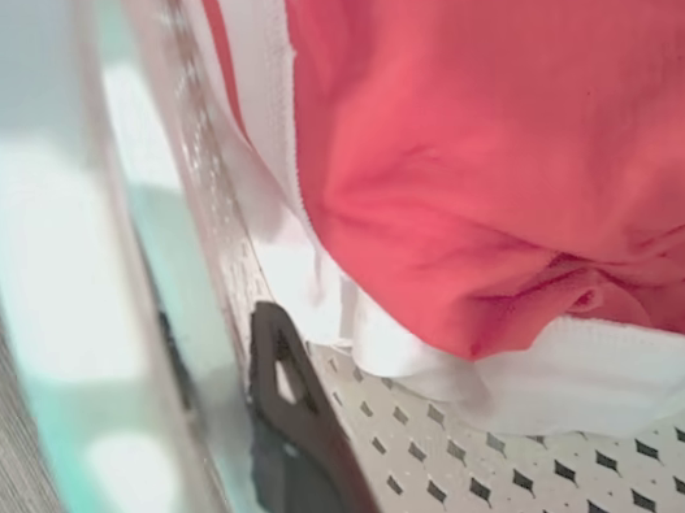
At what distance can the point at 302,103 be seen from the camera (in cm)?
11.8

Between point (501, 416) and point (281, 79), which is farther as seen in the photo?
point (501, 416)

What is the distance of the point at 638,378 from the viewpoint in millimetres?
178

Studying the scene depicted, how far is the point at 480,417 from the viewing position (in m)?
0.187

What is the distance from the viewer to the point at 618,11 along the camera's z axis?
5.09 inches

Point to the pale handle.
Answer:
[52, 222]

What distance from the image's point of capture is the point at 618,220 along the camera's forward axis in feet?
0.484

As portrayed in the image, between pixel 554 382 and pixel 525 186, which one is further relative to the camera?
pixel 554 382

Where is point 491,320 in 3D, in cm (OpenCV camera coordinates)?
(3.6, 1.6, 16.4)

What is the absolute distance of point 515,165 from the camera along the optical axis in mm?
139

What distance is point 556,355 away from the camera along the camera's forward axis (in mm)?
175

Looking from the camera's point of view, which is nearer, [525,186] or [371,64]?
[371,64]

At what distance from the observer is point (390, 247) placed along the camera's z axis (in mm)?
144

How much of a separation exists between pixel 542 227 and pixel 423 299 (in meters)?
0.030

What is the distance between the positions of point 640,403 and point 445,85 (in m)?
0.107

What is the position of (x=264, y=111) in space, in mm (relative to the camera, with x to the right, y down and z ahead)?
(-14, -27, 116)

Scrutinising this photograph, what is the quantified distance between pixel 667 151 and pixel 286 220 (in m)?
0.080

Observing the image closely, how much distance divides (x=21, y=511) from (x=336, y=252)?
311 millimetres
